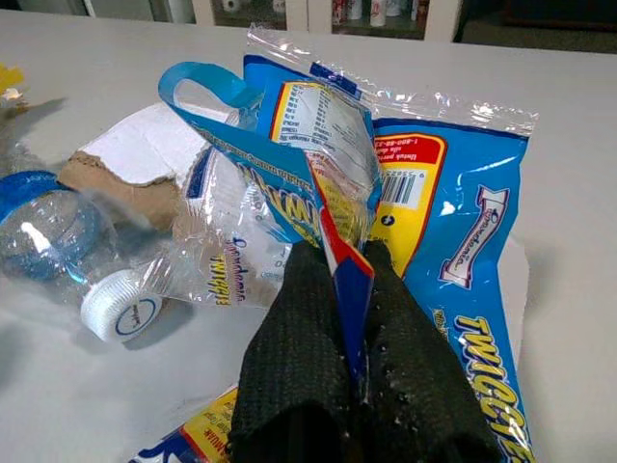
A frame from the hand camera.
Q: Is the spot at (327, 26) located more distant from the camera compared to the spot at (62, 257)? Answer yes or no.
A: yes
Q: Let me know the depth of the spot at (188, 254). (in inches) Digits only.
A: 5.0
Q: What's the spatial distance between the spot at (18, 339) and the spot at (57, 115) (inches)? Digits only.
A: 9.8
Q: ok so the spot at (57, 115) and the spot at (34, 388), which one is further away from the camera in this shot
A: spot at (57, 115)
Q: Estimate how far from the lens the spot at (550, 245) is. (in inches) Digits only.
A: 8.1
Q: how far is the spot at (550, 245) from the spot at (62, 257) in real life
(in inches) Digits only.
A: 9.3
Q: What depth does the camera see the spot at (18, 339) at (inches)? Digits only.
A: 6.8
